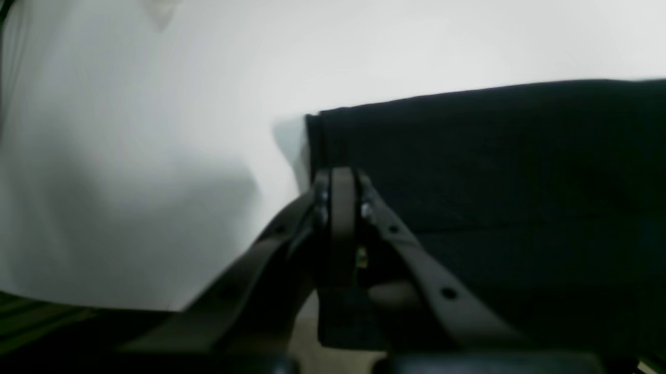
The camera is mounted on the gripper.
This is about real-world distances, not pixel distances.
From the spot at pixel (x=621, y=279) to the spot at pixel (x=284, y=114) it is 8.9 inches.
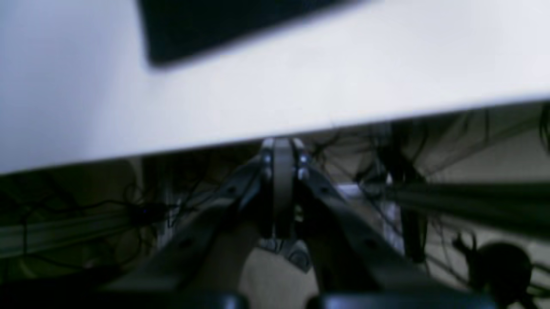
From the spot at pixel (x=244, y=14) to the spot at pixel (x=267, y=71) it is 1.9 inches.
